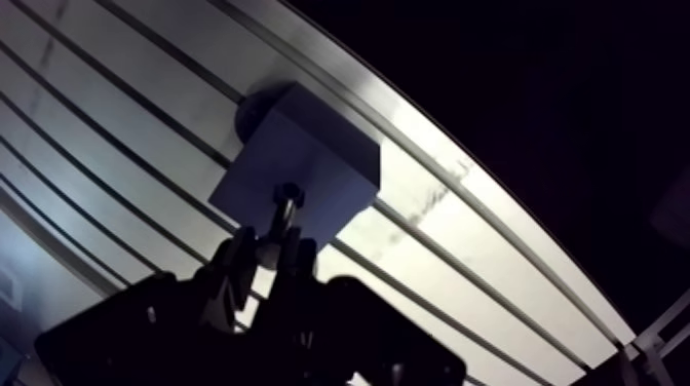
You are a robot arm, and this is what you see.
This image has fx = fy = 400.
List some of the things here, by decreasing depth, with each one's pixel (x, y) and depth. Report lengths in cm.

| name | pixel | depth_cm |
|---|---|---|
| dark round object | [254, 108] | 26.2 |
| blue box | [292, 134] | 20.6 |

